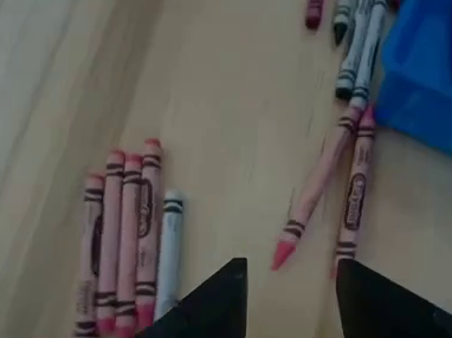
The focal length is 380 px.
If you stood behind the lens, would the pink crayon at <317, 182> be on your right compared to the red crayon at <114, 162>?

yes

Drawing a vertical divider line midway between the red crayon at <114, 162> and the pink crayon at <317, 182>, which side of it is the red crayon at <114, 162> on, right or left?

left

